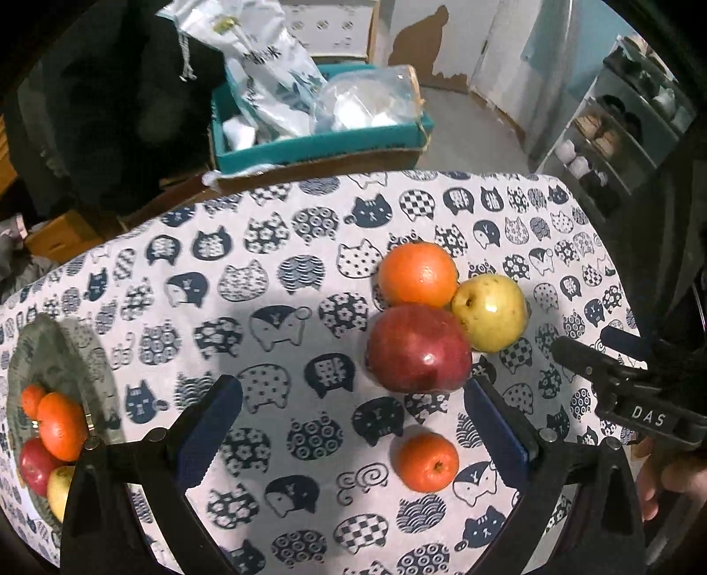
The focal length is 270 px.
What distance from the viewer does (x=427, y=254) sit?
0.187 metres

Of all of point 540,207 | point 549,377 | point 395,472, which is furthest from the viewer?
point 540,207

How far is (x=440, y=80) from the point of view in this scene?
117.1 cm

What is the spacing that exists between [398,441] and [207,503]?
151 millimetres

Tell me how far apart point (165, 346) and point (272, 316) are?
0.089m

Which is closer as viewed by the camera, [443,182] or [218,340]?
[218,340]

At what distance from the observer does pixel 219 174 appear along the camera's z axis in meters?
0.327

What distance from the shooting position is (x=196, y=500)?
5.02 inches

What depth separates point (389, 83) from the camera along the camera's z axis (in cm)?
32.2

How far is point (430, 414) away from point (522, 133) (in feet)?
5.335

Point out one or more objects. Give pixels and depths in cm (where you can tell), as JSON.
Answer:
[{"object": "grey plate", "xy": [57, 354]}, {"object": "red apple", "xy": [417, 349], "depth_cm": 15.2}, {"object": "cat-print tablecloth", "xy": [273, 274], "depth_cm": 22.0}, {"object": "shoe rack", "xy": [619, 128]}, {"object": "teal box", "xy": [318, 141], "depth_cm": 33.1}, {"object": "small orange", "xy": [427, 462], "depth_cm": 14.6}]

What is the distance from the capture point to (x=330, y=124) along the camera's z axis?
35.7 cm

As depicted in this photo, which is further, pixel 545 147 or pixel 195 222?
pixel 545 147

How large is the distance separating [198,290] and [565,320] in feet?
1.242

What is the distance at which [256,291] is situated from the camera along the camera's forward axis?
0.211 meters

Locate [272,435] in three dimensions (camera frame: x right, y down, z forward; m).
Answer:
(-0.057, 0.099, 0.172)

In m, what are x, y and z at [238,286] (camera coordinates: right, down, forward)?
(-0.093, -0.010, 0.209)

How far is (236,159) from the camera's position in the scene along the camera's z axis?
307 mm
